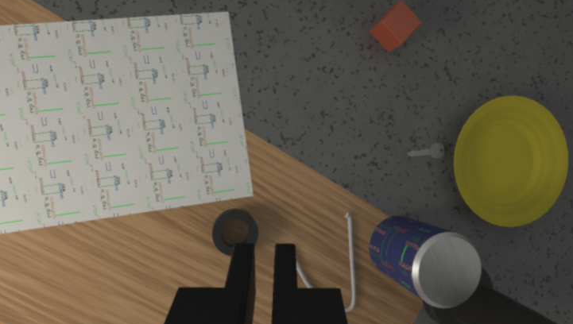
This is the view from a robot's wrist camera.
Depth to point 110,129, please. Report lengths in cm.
39.2 centimetres.

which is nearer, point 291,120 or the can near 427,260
Looks like the can near 427,260.

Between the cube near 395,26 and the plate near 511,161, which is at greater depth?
The more distant is the plate.

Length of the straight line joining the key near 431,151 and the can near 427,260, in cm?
Roughly 16.5 centimetres.

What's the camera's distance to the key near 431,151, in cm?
That's 45.7 centimetres.

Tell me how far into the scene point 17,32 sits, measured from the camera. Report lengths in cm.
Estimated at 37.5 centimetres.

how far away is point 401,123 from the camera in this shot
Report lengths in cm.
Around 45.3 centimetres.

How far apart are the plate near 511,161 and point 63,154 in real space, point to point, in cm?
Roughly 53.7 centimetres in a straight line.

